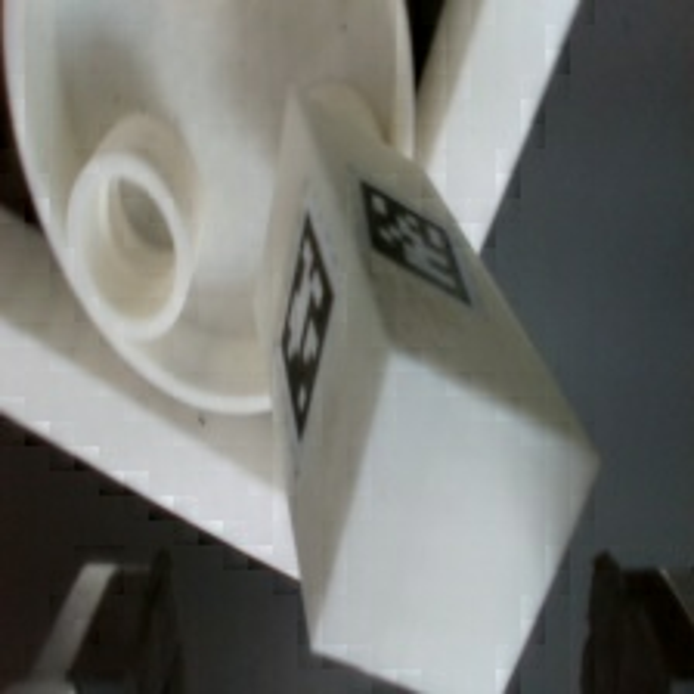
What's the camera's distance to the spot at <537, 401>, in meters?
approximately 0.079 meters

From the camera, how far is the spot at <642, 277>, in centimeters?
approximately 17.7 centimeters

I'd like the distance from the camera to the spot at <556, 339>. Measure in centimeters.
approximately 18.4 centimeters

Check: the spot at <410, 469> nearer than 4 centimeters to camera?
nope

